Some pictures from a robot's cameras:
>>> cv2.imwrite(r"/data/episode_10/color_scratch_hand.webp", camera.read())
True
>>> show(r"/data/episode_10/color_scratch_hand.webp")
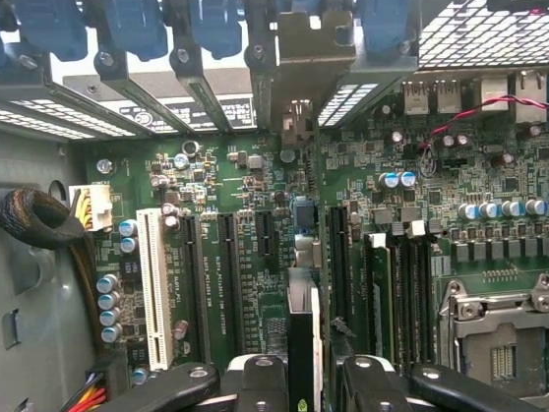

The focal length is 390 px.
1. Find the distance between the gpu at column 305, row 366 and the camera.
0.120 metres from the camera.
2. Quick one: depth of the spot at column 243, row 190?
0.217 metres from the camera.
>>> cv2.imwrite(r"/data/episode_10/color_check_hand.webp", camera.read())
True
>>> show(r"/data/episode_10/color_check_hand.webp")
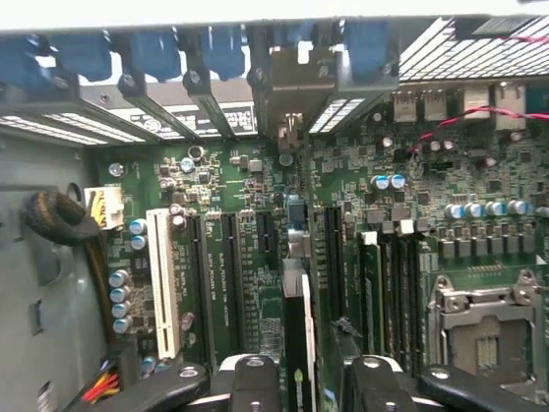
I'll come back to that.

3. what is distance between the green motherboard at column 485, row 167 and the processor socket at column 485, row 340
0.110 metres
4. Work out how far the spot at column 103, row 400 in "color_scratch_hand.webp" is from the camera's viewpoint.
That's 0.196 metres.
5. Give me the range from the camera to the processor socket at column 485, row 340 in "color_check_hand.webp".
Its depth is about 0.238 metres.
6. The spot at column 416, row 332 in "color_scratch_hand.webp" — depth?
Approximately 0.219 metres.
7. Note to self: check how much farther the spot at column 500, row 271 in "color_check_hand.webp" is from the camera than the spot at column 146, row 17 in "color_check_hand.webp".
Around 0.155 metres deeper.
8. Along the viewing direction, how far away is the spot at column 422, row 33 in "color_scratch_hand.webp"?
It's 0.137 metres away.
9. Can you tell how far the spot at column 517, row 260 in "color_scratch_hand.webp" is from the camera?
Around 0.221 metres.
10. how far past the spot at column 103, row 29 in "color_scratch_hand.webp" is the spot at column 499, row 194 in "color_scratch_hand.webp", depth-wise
0.118 metres.
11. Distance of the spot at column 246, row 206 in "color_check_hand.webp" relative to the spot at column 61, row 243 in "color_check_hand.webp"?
roughly 0.099 metres
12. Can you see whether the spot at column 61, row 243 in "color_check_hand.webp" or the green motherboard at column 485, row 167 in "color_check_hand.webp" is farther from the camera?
The green motherboard at column 485, row 167 in "color_check_hand.webp" lies farther out.
